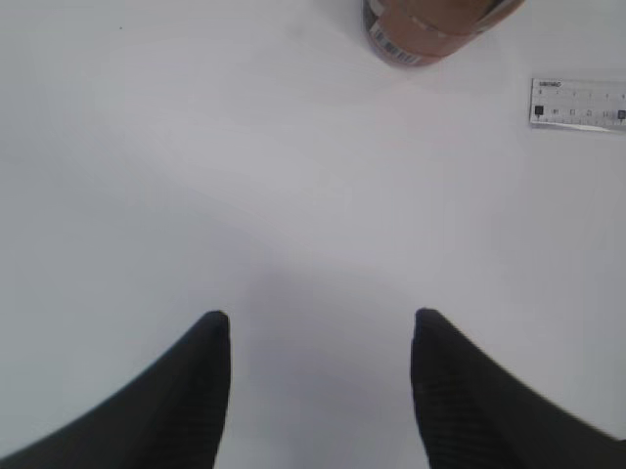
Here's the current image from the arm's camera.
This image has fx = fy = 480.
side shift to align with the ruler: right 6 inches
axial distance tip to the ruler: 7 inches
